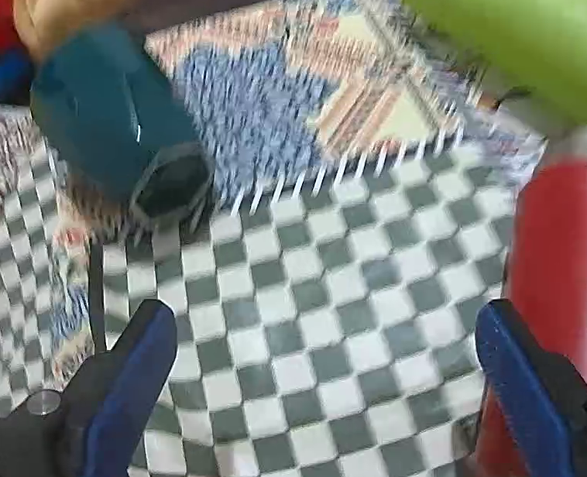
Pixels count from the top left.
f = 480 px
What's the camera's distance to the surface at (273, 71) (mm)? 266
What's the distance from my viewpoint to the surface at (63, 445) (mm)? 68
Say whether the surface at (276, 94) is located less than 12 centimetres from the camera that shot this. No
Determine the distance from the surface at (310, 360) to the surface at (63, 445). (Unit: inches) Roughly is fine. 5
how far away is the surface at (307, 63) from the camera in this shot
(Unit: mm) 265
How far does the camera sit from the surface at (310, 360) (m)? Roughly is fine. 0.18
